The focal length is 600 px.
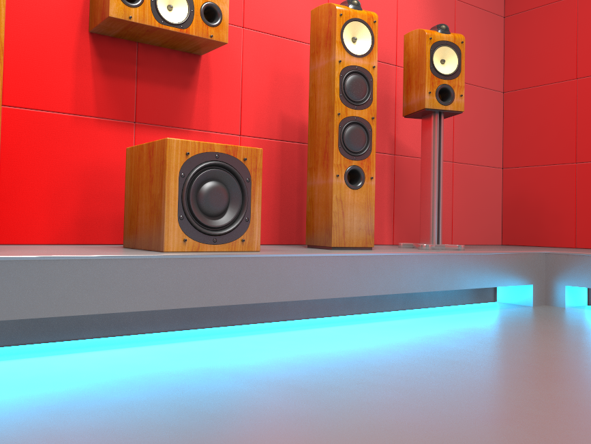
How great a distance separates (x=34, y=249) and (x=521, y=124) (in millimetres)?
3069

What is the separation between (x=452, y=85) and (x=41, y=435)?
235 cm

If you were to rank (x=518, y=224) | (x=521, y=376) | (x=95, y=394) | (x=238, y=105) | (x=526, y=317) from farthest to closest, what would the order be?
(x=518, y=224)
(x=238, y=105)
(x=526, y=317)
(x=521, y=376)
(x=95, y=394)

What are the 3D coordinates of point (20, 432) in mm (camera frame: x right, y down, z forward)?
(-442, 337, 981)

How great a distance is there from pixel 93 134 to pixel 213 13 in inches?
27.1

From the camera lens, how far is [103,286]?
1.60 meters

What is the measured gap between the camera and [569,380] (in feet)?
4.58

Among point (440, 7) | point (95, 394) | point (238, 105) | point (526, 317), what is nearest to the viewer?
point (95, 394)

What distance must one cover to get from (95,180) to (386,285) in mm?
1194

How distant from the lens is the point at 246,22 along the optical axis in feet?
9.10

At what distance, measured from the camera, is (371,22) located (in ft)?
8.23

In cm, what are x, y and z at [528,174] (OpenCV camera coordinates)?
(147, -30, 379)

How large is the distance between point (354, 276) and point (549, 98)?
227 centimetres

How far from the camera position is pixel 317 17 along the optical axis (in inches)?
101

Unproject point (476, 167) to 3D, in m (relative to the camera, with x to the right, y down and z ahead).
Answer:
(1.14, -0.34, 3.78)

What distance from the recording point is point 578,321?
233 cm

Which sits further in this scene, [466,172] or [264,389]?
[466,172]

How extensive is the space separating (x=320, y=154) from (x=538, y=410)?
156 cm

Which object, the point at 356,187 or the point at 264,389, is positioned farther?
the point at 356,187

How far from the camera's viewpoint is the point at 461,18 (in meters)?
3.69

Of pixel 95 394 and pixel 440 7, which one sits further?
pixel 440 7

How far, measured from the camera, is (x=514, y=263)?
269 centimetres

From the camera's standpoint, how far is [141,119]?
2.48 m
